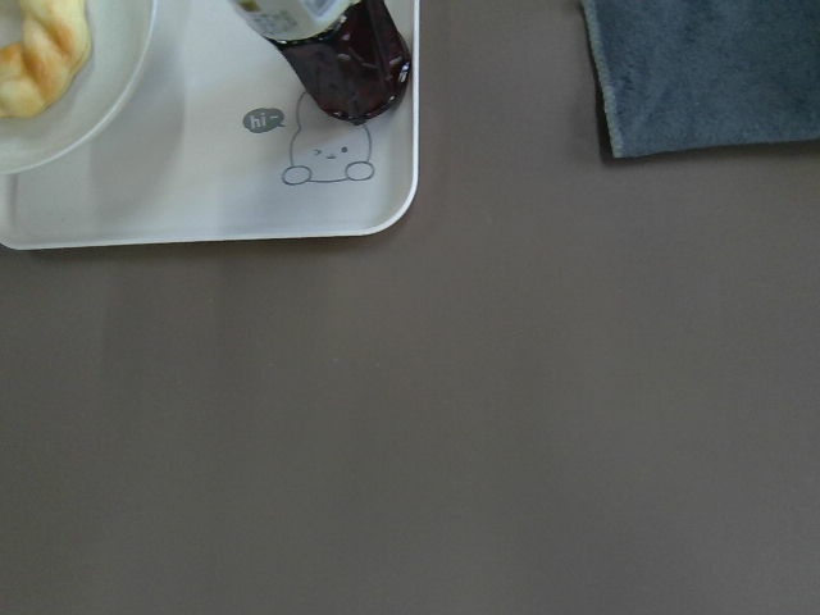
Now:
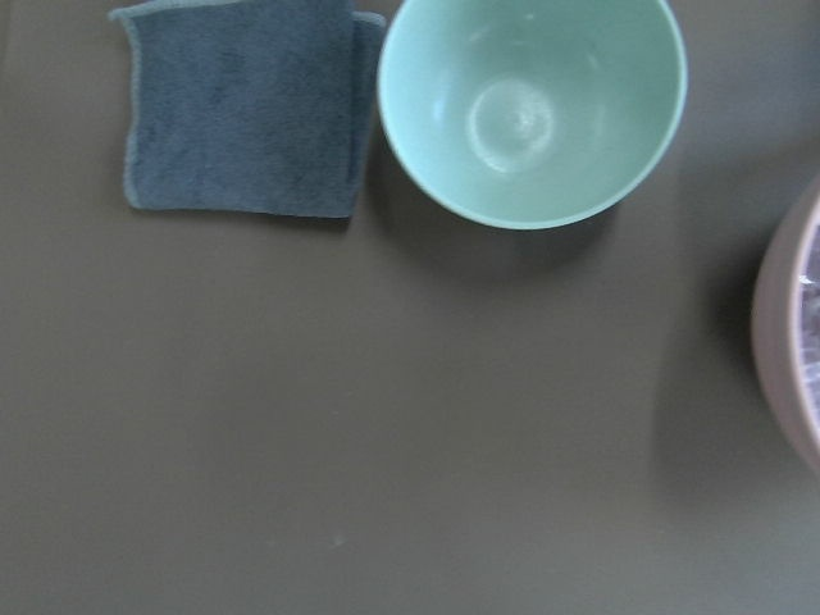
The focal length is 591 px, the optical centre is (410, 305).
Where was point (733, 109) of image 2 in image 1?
out of view
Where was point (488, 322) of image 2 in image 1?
out of view
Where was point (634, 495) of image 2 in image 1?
out of view
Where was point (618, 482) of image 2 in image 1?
out of view
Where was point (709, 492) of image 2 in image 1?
out of view
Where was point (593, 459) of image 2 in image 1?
out of view
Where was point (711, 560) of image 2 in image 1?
out of view
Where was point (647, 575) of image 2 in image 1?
out of view
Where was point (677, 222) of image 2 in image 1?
out of view
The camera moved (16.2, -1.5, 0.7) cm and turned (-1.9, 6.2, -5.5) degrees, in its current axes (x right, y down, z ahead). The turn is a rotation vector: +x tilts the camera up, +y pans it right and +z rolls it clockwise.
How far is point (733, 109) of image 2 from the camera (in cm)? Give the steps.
Same point in image 1: out of view, so can't triangulate
Depth by eye: about 31.2 cm
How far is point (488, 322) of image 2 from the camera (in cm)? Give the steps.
Same point in image 1: out of view, so can't triangulate
Depth by eye: about 31.8 cm
